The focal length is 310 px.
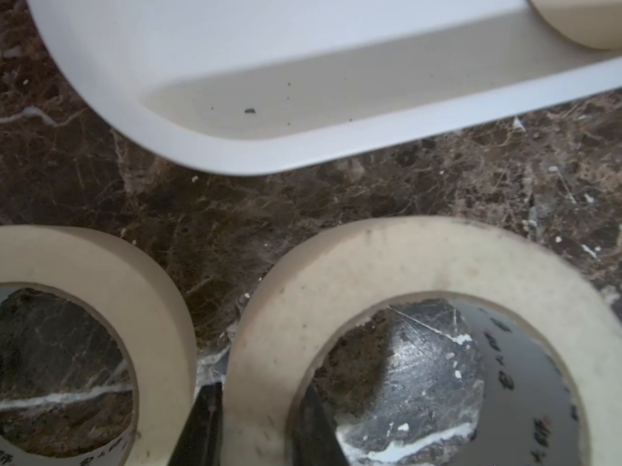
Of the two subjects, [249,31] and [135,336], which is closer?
[135,336]

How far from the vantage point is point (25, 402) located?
117mm

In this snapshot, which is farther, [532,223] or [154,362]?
[532,223]

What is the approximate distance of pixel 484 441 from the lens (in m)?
0.12

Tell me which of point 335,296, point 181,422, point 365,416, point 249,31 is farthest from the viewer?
point 365,416

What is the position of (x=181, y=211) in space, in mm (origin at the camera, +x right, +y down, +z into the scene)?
(-61, -9, 136)

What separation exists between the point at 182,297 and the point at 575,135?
228 millimetres

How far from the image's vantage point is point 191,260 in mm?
137

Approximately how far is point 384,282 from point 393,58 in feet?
0.41

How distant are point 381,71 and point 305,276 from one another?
0.12m

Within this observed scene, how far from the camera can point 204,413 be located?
0.08m

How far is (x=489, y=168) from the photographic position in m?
0.18

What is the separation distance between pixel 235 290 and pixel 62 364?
82 millimetres

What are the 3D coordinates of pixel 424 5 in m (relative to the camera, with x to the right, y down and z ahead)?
(0.056, -0.110, 0.169)

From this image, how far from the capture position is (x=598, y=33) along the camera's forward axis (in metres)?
0.19

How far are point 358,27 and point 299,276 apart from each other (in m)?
0.13

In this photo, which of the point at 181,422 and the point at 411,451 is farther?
the point at 411,451

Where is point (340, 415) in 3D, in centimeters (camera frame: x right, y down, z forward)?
(1.3, 8.4, 16.0)

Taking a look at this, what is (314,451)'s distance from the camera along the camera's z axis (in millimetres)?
70

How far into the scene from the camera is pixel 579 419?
96 millimetres

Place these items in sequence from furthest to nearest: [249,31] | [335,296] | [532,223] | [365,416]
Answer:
1. [532,223]
2. [365,416]
3. [249,31]
4. [335,296]

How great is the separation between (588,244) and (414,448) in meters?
0.14

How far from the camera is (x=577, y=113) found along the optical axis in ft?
0.66
